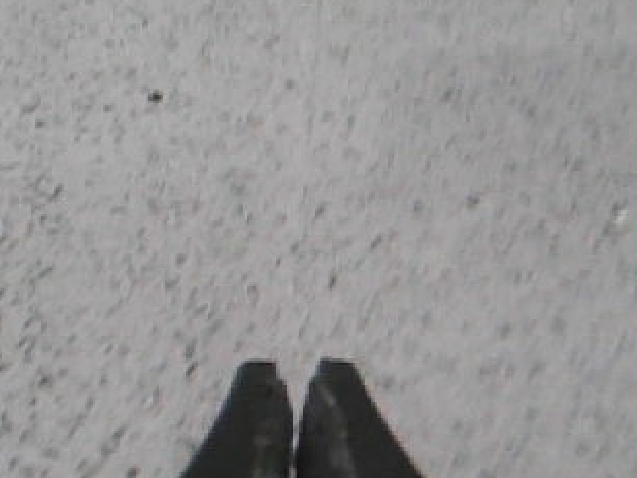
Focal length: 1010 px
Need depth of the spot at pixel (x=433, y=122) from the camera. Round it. That's 0.26 meters.
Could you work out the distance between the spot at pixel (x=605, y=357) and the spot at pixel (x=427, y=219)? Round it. I get 0.05 meters.
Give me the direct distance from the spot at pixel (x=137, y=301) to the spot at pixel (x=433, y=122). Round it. Estimated: 0.10 meters.
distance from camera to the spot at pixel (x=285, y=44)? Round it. Roughly 0.29 meters.
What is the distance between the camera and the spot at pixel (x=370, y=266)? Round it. About 0.21 meters.
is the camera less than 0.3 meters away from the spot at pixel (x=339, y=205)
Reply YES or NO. YES
